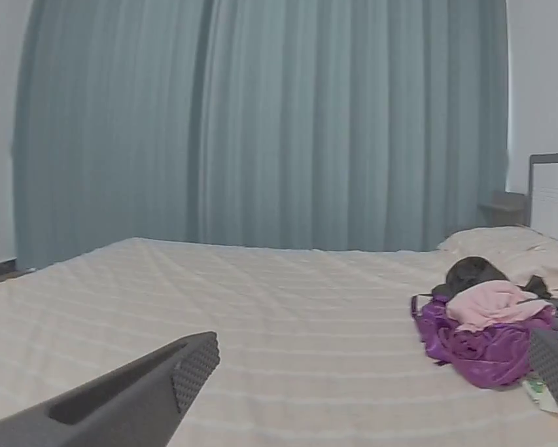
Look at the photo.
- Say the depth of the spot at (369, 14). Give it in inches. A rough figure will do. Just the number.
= 63
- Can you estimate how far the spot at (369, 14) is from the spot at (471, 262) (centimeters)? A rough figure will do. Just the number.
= 149
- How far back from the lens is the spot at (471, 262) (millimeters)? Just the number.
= 831
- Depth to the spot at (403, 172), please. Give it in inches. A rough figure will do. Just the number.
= 67
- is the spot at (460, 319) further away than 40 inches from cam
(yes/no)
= no
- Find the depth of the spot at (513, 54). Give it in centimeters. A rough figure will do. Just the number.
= 141
